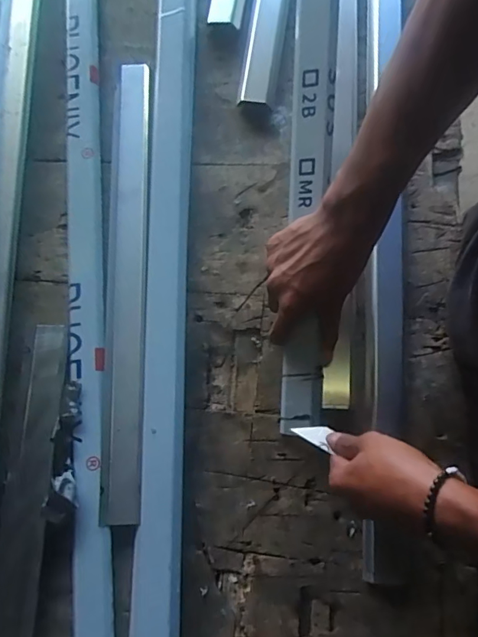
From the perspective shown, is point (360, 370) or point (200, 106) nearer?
point (360, 370)

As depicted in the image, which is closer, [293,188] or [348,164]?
[348,164]

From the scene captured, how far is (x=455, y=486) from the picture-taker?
1.047ft

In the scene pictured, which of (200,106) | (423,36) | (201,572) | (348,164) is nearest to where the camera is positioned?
(423,36)

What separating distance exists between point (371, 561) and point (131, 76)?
62.3 cm

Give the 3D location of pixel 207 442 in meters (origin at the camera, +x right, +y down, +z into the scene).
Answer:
(-0.033, 0.132, 0.491)

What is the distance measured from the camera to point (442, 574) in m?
0.435

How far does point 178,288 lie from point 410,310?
258mm

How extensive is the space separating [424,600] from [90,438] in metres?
0.370

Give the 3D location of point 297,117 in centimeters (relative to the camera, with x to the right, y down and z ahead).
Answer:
(5.8, -19.4, 47.9)

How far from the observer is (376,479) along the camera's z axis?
0.356 m

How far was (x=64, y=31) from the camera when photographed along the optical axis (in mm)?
653

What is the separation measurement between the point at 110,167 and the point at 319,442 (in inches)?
15.76

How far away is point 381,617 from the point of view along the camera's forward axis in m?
0.427

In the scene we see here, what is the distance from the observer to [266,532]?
0.459 meters

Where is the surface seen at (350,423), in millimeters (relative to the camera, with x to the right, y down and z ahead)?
(116, 109, 476)

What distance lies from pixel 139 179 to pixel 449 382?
42.3 cm

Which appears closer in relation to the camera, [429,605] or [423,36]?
[423,36]

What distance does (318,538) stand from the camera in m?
0.454

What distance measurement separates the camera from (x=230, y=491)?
47.5 centimetres

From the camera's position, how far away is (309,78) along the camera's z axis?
474 mm

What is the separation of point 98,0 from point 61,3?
4.6 centimetres

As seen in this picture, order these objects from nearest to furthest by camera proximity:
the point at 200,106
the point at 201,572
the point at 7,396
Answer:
the point at 201,572
the point at 7,396
the point at 200,106
